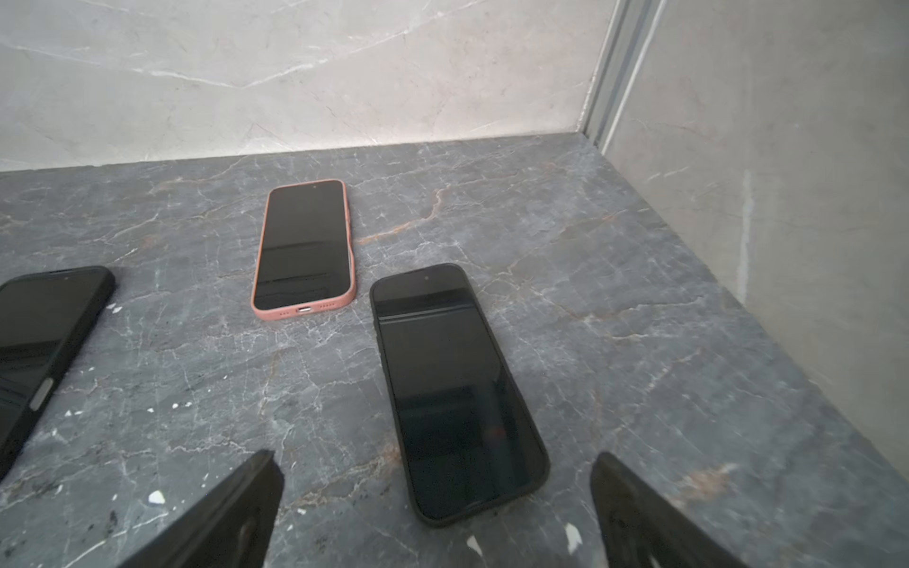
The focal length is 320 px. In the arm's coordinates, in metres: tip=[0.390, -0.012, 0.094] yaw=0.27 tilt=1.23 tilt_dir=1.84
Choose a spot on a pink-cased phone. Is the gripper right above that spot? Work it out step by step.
Pink-cased phone: at (303, 245)
Where the gripper would land: (438, 519)
Gap right in the picture: about -0.111 m
Gap up in the picture: about 0.172 m
Picture right, in the arm's axes = (cos(yaw), sin(yaw)) = (cos(0.27), sin(0.27)) = (0.964, 0.267)
Picture up, in the arm's axes = (-sin(yaw), cos(yaw)) = (-0.267, 0.964)
Move = gap right * picture right + gap up * picture up = -0.111 * (0.964, 0.267) + 0.172 * (-0.267, 0.964) = (-0.153, 0.136) m
Goal = tip + move = (0.390, -0.012) + (-0.153, 0.136) = (0.237, 0.124) m
Distance to move = sqrt((-0.153)^2 + 0.136^2) = 0.205 m
Lined up (within 0.02 m)? 0.205 >= 0.02, so no
